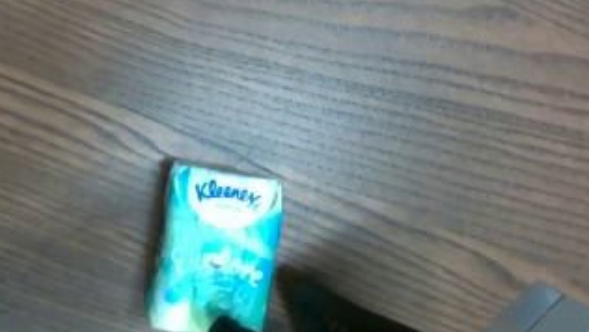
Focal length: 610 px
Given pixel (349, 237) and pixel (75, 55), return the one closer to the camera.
Pixel (75, 55).
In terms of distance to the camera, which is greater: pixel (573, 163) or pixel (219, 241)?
Pixel (573, 163).
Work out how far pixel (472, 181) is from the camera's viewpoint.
33.4 cm.
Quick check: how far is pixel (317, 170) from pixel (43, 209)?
13.5 cm.
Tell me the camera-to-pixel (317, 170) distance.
30.9 cm.
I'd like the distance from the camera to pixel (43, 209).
26.9 cm.
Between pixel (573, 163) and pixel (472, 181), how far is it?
5.9 cm.
